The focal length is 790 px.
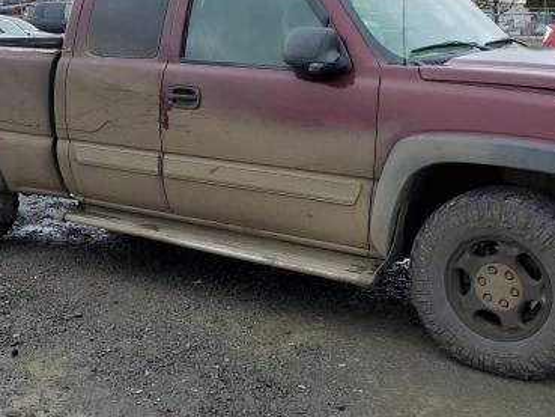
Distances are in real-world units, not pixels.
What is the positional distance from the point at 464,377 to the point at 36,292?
2547mm

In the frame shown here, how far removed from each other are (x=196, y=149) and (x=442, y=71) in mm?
1391

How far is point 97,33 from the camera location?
4516 millimetres

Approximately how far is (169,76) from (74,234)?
2.23m

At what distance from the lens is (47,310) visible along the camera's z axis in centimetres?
442

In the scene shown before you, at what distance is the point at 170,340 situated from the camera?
395 centimetres

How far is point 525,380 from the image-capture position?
3.38 meters

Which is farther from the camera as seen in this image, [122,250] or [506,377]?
[122,250]

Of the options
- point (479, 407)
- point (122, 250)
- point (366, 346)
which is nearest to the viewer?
point (479, 407)

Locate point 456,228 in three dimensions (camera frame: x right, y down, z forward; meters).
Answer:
(0.78, 0.08, 3.40)

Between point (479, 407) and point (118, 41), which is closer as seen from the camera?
point (479, 407)

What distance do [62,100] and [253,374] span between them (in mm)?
2047

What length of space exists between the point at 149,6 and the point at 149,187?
0.99m

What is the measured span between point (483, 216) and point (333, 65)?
938mm

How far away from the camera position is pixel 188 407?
329 cm

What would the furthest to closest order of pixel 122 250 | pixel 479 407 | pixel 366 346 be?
pixel 122 250, pixel 366 346, pixel 479 407

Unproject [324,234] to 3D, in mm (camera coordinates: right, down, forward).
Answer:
(225, 122, 3813)

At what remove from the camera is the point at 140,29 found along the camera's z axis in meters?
4.34

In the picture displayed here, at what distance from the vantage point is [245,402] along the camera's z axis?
331cm

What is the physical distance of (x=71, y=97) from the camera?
14.9 feet

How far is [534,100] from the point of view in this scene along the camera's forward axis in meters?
3.10

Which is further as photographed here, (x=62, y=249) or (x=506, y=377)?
(x=62, y=249)

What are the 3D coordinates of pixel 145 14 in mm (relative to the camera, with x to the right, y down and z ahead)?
(-724, -1064, 4351)
